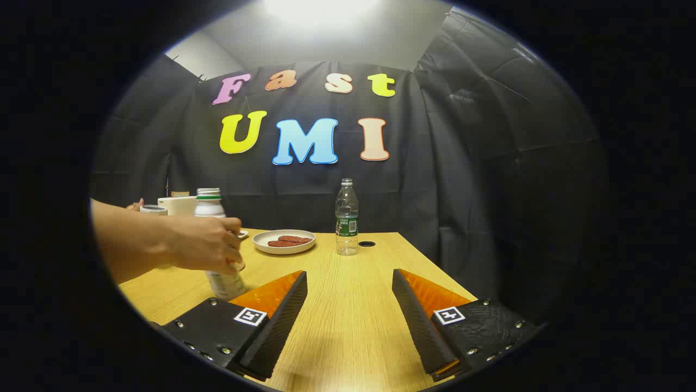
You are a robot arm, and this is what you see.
point-to-point distance the point at <256, 152>–the point at <468, 246> (centimetres): 124.1
nearer to lens (the point at <490, 243> / the point at <351, 279>): point at <351, 279>
measured depth of the point at <297, 240> (centimetres): 52.2
the point at <490, 243> → the point at <279, 327> length (centimetres): 83.6
farther one between the point at <468, 246> and the point at <256, 152>: point at <256, 152>
estimated depth of the point at <279, 327> (centimetres): 6.9
range to the point at <396, 240> (centimetres): 60.5
